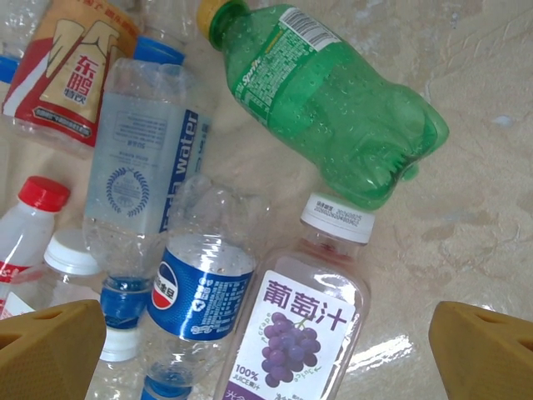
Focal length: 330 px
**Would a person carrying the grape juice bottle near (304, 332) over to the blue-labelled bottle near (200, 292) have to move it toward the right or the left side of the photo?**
left

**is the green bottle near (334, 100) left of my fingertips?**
nope

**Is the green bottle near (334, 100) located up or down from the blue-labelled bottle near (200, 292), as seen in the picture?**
up

